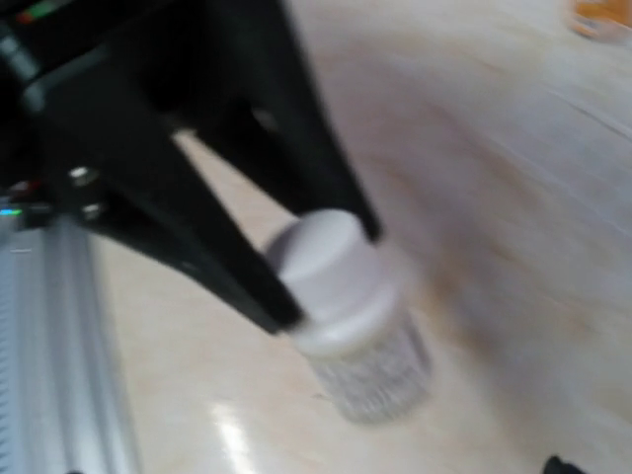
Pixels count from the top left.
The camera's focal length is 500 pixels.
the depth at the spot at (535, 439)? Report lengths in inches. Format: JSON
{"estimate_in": 8.4}
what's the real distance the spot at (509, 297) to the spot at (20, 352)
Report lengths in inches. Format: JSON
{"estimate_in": 14.0}
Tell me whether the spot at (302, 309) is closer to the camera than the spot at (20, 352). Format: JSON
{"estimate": true}
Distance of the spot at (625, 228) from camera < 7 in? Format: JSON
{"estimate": false}
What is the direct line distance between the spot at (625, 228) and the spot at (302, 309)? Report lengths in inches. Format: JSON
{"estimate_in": 9.2}
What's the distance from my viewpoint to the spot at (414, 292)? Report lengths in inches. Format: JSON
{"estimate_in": 11.2}
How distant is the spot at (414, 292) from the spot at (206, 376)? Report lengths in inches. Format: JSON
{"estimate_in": 5.3}
